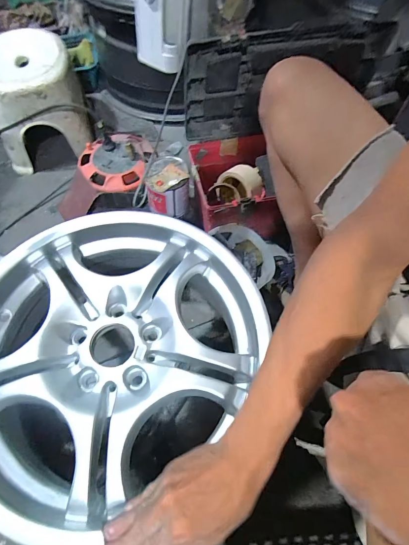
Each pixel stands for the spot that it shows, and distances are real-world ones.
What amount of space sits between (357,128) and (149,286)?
380 millimetres

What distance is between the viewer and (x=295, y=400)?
286 millimetres

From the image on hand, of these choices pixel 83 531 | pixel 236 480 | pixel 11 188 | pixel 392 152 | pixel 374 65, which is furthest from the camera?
pixel 11 188

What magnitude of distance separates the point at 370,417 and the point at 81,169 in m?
0.770

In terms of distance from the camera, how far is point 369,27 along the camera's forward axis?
593 millimetres

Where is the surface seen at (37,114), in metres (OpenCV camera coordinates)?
(-0.394, -0.371, 0.694)

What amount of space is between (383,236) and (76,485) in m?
0.430

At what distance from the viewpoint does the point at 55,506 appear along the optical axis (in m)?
0.352

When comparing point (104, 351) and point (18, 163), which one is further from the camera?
point (18, 163)

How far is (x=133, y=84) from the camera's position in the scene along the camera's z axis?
2.868ft

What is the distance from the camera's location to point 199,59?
21.92 inches

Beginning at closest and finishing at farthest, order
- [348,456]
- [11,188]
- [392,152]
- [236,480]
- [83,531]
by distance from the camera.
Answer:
[348,456] < [236,480] < [83,531] < [392,152] < [11,188]

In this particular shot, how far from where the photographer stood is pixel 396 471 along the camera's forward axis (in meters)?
0.149

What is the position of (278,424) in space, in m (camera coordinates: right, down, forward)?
(0.069, 0.144, 0.289)

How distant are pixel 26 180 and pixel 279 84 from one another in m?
0.696

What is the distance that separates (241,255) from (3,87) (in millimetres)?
653

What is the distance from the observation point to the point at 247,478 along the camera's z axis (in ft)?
0.934

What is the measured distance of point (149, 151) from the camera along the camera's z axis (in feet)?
2.517

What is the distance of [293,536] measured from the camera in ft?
1.626

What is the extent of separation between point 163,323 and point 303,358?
0.237 meters

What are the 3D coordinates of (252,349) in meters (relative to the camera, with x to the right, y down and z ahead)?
(0.070, 0.115, 0.452)

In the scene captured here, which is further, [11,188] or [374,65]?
[11,188]

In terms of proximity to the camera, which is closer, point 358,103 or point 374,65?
point 358,103
